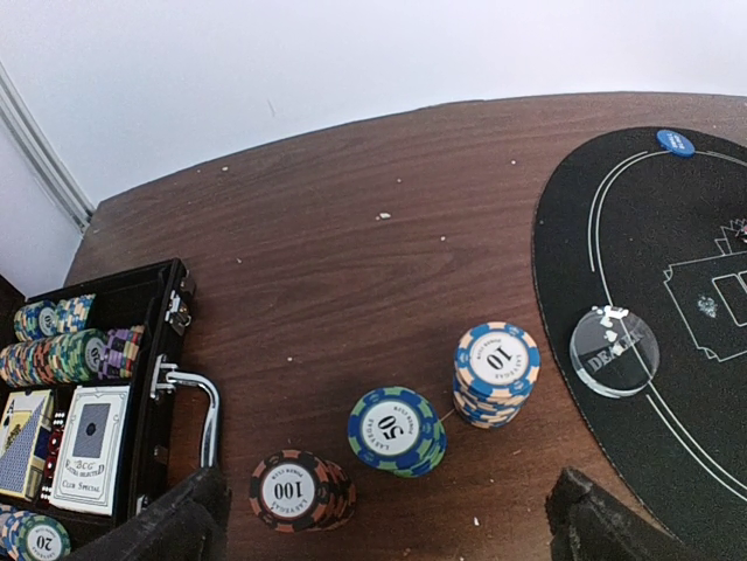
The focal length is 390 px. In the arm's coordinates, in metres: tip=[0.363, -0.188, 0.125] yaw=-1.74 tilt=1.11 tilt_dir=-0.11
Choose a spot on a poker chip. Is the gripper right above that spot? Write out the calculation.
Poker chip: at (496, 361)
Spot straight below the gripper: (411, 529)
Error right in the picture: about 0.044 m
Error up in the picture: about 0.069 m
Picture right, in the arm's axes = (cos(yaw), sin(yaw)) = (cos(-1.74), sin(-1.74)) = (-0.168, -0.986)
Picture up, in the arm's axes = (-sin(yaw), cos(yaw)) = (0.986, -0.168)
Move = error right * picture right + error up * picture up = 0.044 * (-0.168, -0.986) + 0.069 * (0.986, -0.168) = (0.061, -0.055) m
Target = tip + move = (0.363, -0.188) + (0.061, -0.055) = (0.424, -0.243) m
Length of the move = sqrt(0.061^2 + (-0.055)^2) = 0.082 m
Lined up (within 0.02 m)? 0.082 >= 0.02, so no
